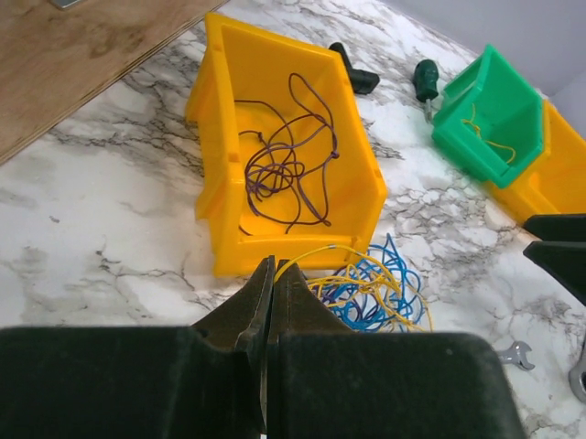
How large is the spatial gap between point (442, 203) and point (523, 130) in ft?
0.630

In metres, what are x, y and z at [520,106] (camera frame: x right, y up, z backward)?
(0.341, 0.178, -0.537)

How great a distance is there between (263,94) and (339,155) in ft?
0.313

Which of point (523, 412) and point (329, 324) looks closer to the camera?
point (329, 324)

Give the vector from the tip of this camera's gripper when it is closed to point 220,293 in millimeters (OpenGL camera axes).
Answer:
(-46, -30, -102)

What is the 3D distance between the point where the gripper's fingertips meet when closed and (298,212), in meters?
0.164

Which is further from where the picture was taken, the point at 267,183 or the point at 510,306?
the point at 510,306

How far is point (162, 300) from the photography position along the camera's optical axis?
231 millimetres

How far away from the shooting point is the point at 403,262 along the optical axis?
348 mm

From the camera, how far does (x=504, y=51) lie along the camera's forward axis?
2.373 feet

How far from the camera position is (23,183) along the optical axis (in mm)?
219

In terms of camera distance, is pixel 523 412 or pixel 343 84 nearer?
pixel 343 84

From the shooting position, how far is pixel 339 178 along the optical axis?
0.963ft

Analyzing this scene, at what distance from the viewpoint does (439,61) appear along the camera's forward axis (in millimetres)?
601

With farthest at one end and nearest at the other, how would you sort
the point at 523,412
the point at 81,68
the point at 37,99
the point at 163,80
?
1. the point at 523,412
2. the point at 163,80
3. the point at 81,68
4. the point at 37,99

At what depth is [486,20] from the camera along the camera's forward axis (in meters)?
0.656

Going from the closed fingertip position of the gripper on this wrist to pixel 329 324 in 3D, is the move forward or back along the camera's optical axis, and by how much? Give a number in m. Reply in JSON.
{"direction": "back", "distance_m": 0.067}

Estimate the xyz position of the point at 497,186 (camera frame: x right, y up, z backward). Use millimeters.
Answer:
(262, 49, -461)

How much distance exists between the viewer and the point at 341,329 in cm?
7.8

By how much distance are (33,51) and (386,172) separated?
0.329 metres

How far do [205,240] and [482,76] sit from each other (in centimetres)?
40.3

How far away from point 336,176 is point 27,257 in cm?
21.7

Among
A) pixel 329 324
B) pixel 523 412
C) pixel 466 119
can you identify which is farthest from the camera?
pixel 466 119

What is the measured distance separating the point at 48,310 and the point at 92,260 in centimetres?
3.6

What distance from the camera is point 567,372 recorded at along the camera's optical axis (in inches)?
16.07

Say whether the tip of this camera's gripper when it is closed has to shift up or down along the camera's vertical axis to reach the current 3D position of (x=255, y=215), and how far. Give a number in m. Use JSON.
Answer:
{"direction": "up", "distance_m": 0.025}

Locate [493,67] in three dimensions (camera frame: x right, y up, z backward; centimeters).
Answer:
(28.7, 22.7, -51.4)
